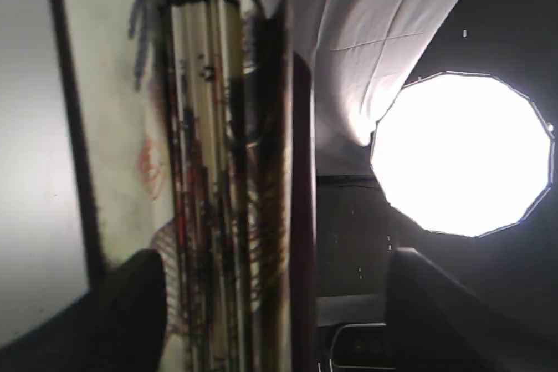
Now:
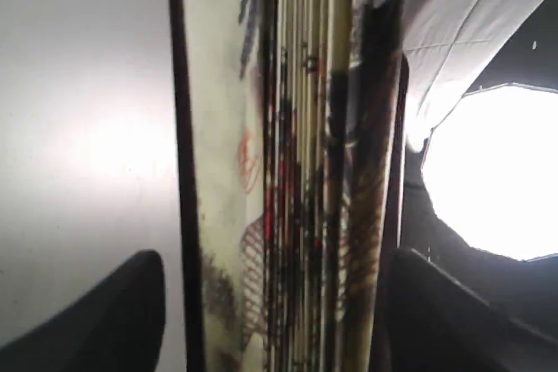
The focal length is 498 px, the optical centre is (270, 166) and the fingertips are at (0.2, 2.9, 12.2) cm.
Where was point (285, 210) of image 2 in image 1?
[196, 212]
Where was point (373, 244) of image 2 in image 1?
[281, 234]
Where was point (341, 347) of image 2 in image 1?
[260, 336]
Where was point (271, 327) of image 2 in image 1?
[191, 328]
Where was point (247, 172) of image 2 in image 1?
[151, 178]
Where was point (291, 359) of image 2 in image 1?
[213, 356]
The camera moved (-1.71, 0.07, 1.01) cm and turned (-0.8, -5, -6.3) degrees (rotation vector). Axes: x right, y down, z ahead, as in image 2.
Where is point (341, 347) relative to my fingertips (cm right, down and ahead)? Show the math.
In image 1: (260, 336)
Lens distortion: small
Without the rotation = (260, 336) rotated by (0.8, 5, 6.3) degrees = (285, 329)
Disparity in x = 285 - 341 = -56 px
Pixels from centre = 285 - 270 = 15 px
Depth = (focal length * move right - pixels from centre * move ahead) / disparity = (498 * (-1.71) - 15 * 1.01) / (-56) = (-851.58 - 15.15) / (-56) = -866.73 / (-56) = 15.5 cm
Right of the camera = (x - centre x) * depth / focal length = (341 - 270) * 15.5 / 498 = 2.2 cm
Down from the camera = (y - centre y) * depth / focal length = (347 - 166) * 15.5 / 498 = 5.6 cm
Offset = (right, down, depth) - fingertips = (2.2, 5.6, 15.5) - (0.2, 2.9, 12.2) = (2.0, 2.7, 3.3) cm
Would the fingertips close on that exact spot? no
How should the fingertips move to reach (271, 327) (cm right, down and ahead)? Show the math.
In image 1: (191, 328)
Lens distortion: small
Without the rotation = (191, 328) rotated by (0.8, 5, 6.3) degrees = (219, 311)
Disparity in x = 219 - 271 = -52 px
Pixels from centre = 219 - 270 = -51 px
Depth = (focal length * move right - pixels from centre * move ahead) / disparity = (498 * (-1.71) - (-51) * 1.01) / (-52) = (-851.58 - (-51.51)) / (-52) = -800.07 / (-52) = 15.4 cm
Right of the camera = (x - centre x) * depth / focal length = (271 - 270) * 15.4 / 498 = 0.0 cm
Down from the camera = (y - centre y) * depth / focal length = (327 - 166) * 15.4 / 498 = 5.0 cm
Offset = (right, down, depth) - fingertips = (0.0, 5.0, 15.4) - (0.2, 2.9, 12.2) = (-0.2, 2.1, 3.2) cm
Would the fingertips close on that exact spot? no
